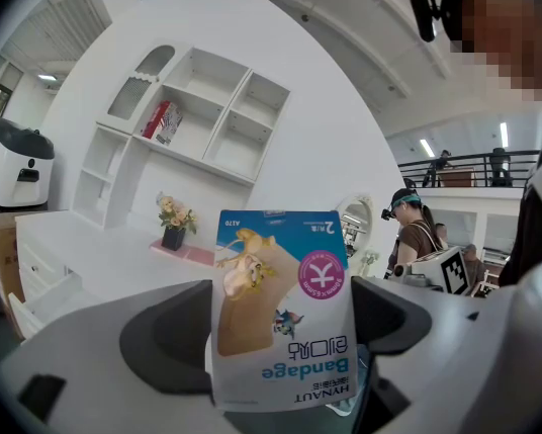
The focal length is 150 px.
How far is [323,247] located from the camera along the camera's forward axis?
0.10 metres

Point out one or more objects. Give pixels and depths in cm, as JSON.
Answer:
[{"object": "bandage box", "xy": [281, 310], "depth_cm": 8.6}]

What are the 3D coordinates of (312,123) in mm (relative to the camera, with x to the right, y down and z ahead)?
(330, -753, 1080)

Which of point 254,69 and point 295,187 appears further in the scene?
point 295,187

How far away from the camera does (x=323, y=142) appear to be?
112.5 centimetres

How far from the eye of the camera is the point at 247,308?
3.44 inches

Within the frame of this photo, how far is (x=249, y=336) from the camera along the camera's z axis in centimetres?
8.0

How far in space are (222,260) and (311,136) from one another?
124.7 centimetres

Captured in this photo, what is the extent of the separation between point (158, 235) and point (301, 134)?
1.23 m

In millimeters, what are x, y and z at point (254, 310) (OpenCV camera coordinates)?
(-11, 57, 87)

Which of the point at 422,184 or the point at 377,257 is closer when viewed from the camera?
the point at 377,257

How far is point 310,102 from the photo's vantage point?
1.05 meters

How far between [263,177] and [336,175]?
2.083ft

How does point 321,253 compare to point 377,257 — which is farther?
point 377,257

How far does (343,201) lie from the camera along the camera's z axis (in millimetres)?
1223

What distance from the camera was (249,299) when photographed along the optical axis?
0.09 m

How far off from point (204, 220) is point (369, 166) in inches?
61.17

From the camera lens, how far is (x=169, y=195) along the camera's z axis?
868 mm
